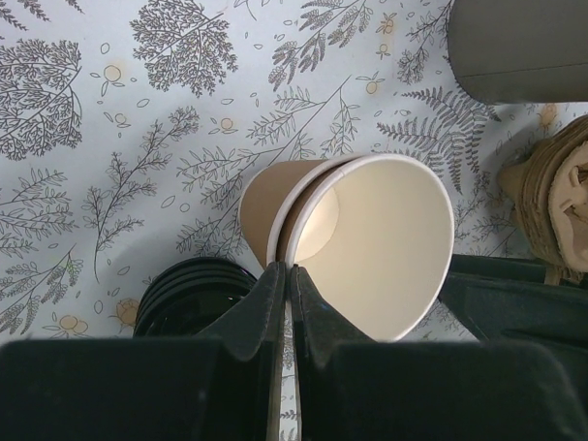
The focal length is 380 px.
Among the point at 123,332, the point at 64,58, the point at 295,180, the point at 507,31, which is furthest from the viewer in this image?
the point at 123,332

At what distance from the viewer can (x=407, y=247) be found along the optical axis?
0.195m

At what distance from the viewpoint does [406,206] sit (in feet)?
0.625

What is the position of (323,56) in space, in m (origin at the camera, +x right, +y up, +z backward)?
(0.020, 0.110, -0.258)

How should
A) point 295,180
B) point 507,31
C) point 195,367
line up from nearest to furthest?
1. point 195,367
2. point 295,180
3. point 507,31

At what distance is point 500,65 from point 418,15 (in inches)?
2.66

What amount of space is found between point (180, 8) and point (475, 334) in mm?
242

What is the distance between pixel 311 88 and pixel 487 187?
0.596 ft

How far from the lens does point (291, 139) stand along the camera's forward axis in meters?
0.266

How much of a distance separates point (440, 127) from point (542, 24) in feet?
0.315

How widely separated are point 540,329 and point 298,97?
0.635ft

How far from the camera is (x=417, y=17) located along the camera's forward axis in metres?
0.271

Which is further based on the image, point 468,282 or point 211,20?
point 211,20

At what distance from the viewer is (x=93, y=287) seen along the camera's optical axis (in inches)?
9.87

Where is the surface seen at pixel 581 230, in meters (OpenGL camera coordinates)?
(0.235, -0.008, -0.308)

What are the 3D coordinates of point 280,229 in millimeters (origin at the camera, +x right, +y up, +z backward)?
(-6, -4, -157)

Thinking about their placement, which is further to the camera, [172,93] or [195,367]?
[172,93]

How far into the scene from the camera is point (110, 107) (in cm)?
22.7

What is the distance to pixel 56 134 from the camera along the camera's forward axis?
0.222m

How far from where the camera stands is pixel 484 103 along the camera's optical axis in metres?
0.303

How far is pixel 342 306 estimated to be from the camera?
8.03 inches

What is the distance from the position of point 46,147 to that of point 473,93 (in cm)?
29.9

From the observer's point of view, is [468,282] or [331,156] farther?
[331,156]
